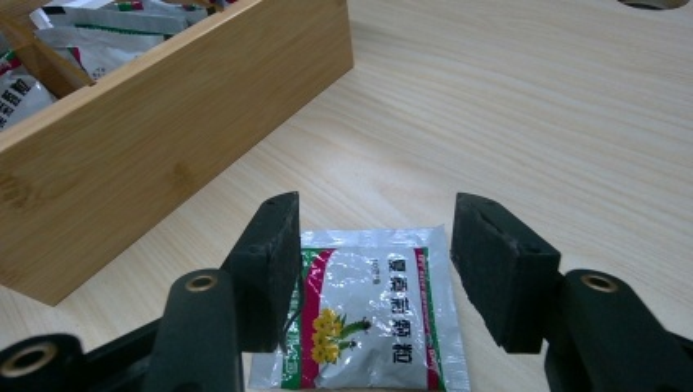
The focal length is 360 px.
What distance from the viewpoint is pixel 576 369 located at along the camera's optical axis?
62mm

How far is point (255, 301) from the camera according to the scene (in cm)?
7.2

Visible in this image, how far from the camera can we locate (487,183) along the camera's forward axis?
185 mm

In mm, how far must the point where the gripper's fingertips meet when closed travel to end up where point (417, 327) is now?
54

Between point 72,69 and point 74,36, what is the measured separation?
1.61 inches

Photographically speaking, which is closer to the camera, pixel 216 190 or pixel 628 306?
pixel 628 306

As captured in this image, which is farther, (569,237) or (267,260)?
(569,237)

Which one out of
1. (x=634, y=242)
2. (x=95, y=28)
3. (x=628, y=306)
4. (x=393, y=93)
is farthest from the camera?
(x=393, y=93)

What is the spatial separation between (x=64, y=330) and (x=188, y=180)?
0.089 meters

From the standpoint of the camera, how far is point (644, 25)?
0.831 feet

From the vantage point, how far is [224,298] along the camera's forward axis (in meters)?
0.062

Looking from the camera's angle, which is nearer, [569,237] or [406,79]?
[569,237]

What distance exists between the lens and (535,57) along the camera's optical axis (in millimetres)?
245

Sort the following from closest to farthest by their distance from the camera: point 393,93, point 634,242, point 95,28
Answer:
point 634,242 → point 95,28 → point 393,93

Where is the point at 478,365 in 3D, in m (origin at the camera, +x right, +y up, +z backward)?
(0.050, -0.065, -0.134)

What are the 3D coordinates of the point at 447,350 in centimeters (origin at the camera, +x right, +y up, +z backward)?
(3.8, -5.8, -13.3)

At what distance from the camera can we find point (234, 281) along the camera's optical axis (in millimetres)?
70

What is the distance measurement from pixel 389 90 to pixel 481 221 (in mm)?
176

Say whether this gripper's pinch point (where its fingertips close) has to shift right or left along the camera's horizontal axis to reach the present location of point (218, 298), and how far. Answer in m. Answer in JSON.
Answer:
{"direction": "left", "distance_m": 0.031}

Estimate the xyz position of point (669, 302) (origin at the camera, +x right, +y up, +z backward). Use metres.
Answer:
(0.128, -0.043, -0.140)

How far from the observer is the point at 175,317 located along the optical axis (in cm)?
5.7

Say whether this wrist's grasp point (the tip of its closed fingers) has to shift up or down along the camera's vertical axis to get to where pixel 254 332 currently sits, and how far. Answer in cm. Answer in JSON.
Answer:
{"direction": "down", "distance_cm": 2.2}

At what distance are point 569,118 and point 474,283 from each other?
168 mm

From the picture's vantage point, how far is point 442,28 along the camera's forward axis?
28.3cm

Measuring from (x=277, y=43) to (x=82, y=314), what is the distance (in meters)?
0.169

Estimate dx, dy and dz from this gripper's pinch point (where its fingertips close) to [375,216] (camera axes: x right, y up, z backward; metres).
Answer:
(0.006, -0.004, -0.068)
